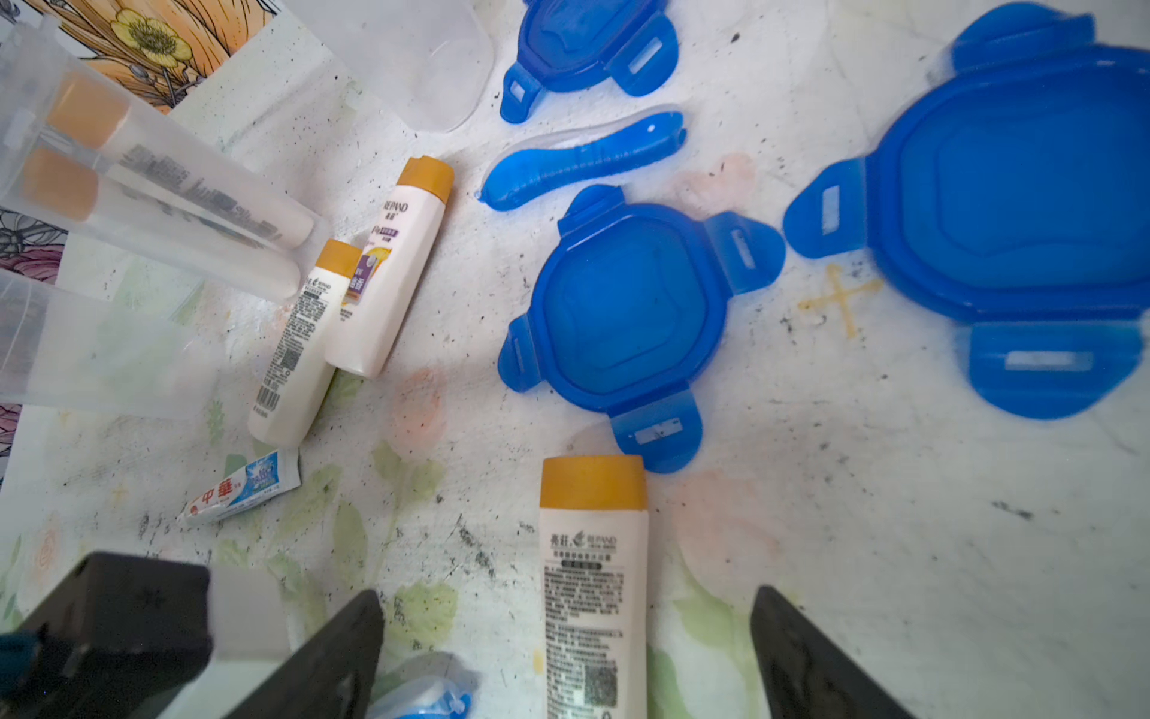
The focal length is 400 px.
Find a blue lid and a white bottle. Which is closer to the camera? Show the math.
Blue lid: pixel (617, 333), depth ~ 16.9 cm
White bottle: pixel (401, 241), depth ~ 21.6 cm
Depths: 16.9 < 21.6
Closer: blue lid
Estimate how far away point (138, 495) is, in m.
0.334
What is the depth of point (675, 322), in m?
0.158
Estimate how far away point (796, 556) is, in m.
0.134
